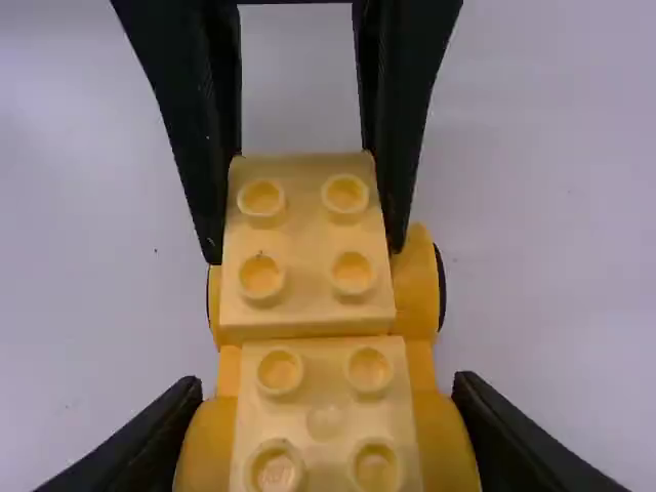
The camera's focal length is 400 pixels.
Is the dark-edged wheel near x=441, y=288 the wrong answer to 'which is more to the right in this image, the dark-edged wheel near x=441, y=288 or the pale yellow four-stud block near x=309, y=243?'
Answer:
no
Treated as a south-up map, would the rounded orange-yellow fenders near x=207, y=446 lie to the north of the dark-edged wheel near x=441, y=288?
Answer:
yes
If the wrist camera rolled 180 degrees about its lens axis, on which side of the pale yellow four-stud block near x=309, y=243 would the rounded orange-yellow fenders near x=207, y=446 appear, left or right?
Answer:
right
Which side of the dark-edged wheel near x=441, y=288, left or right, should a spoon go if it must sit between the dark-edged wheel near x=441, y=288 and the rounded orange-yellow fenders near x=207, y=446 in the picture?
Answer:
left
